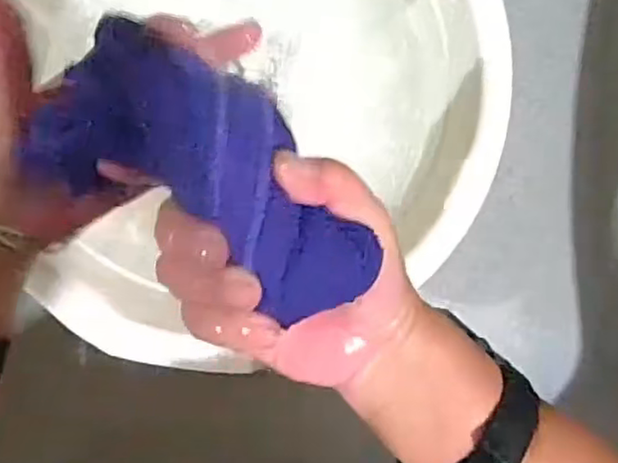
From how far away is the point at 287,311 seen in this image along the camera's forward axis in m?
0.252

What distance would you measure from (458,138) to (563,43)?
16.9 centimetres

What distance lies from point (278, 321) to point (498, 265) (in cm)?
37.4

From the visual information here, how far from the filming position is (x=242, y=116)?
0.235 meters

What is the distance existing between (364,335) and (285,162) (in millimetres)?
93

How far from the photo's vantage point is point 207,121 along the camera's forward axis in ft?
0.770

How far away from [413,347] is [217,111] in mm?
131

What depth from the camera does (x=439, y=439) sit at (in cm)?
28.6

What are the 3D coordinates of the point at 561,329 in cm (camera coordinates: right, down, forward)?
(21.9, 8.2, 55.4)

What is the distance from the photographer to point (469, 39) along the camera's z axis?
0.437 meters

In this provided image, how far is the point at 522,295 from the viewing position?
0.569m

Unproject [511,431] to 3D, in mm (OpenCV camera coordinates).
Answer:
(89, 85, 285)

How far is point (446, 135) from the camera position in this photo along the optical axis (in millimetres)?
472

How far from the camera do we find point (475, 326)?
22.89 inches

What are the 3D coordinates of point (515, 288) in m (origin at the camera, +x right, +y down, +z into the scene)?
(0.185, 0.049, 0.572)

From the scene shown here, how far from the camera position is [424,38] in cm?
48.5

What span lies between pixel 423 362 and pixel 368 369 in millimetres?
24
